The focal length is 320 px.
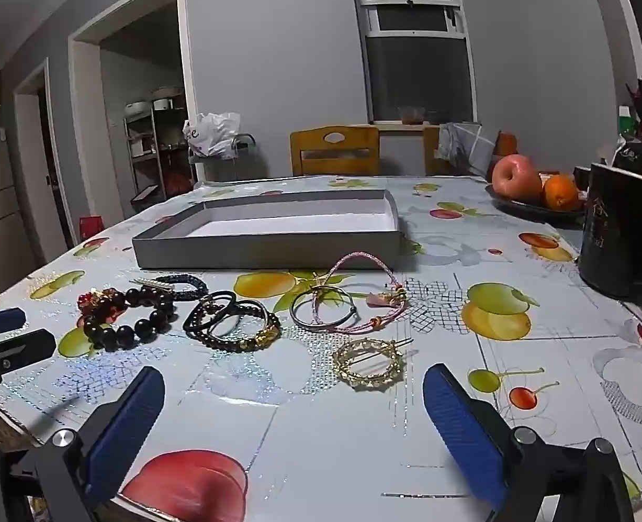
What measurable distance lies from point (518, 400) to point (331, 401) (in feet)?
0.339

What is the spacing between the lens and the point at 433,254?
1.075ft

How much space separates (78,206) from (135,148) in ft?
2.384

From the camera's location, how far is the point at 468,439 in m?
0.076

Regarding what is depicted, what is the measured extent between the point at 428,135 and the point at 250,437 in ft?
4.542

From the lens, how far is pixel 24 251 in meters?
2.338

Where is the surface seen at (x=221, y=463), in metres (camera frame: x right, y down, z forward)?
(-0.043, 0.089, 0.117)

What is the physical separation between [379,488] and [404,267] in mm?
222

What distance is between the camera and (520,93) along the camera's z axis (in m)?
1.183

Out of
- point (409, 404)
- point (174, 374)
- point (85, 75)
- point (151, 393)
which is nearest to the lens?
point (151, 393)

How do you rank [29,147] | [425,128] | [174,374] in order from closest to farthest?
1. [174,374]
2. [425,128]
3. [29,147]

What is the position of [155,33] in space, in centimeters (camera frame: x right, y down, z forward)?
(-154.6, -229.9, 228.1)

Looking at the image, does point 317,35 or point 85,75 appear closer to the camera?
point 317,35

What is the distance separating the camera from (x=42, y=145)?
2291 mm

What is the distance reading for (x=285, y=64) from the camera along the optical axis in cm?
138.3

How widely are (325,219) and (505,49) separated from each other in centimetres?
148.7

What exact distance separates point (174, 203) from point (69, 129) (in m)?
2.153

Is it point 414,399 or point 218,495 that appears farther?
point 414,399

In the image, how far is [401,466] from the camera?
0.114 metres

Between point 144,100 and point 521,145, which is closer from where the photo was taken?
point 521,145

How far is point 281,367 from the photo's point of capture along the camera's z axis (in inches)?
7.14

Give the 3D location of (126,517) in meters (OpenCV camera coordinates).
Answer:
(-0.077, 0.105, 0.081)

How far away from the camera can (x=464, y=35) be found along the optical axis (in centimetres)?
119.3
